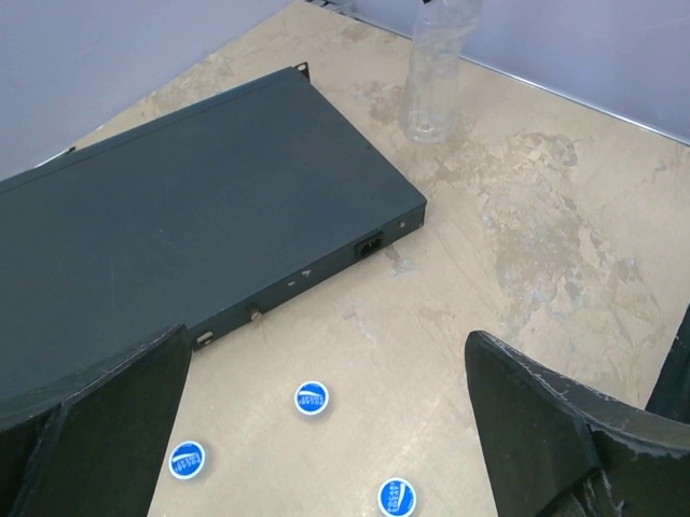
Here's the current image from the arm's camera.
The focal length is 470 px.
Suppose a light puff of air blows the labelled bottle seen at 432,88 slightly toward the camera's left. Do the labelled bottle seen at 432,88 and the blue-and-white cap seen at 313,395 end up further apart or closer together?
Closer together.
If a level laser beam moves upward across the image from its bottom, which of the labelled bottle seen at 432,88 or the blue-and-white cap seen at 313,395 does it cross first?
The blue-and-white cap.
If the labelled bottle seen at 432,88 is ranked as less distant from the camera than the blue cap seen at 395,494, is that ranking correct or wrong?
Wrong.
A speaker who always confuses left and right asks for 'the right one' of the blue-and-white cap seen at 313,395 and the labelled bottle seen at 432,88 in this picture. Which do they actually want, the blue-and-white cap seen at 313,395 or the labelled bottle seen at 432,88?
The blue-and-white cap.
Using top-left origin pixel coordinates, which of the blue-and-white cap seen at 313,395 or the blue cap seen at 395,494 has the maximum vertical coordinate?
The blue cap.
